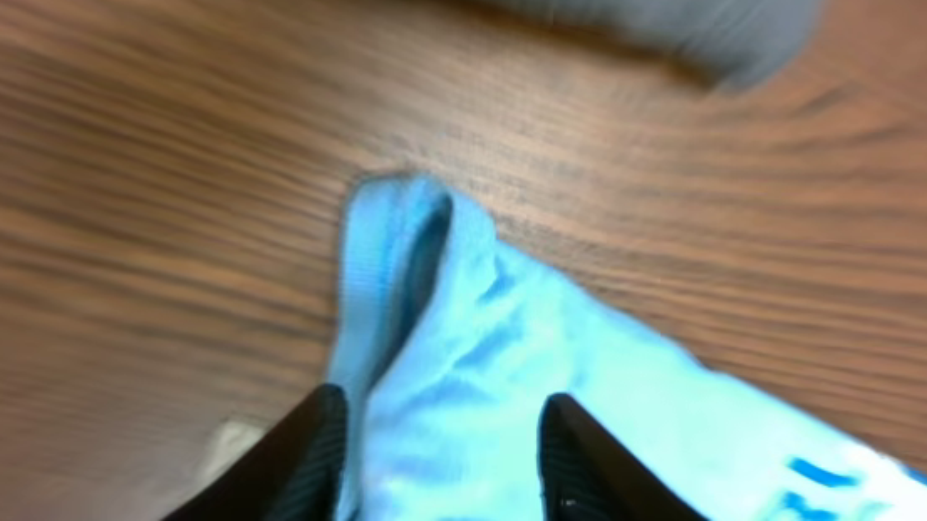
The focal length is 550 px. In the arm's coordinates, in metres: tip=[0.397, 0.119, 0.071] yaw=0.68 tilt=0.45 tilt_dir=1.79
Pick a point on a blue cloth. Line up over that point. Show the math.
Blue cloth: at (473, 335)
Spot straight below the gripper: (398, 326)
Error right in the picture ~ 0.022 m
Error up in the picture ~ -0.003 m
Picture right, in the arm's axes = (cos(yaw), sin(yaw)) = (cos(0.68), sin(0.68)) = (0.778, 0.629)
Picture up, in the arm's axes = (-sin(yaw), cos(yaw)) = (-0.629, 0.778)
Move = error right * picture right + error up * picture up = 0.022 * (0.778, 0.629) + (-0.003) * (-0.629, 0.778) = (0.019, 0.012) m
New position = tip + move = (0.397, 0.119) + (0.019, 0.012) = (0.416, 0.131) m
Length of the move = sqrt(0.019**2 + 0.012**2) = 0.022 m
Lined up to begin with (within 0.02 m)? 0.022 >= 0.02, so no
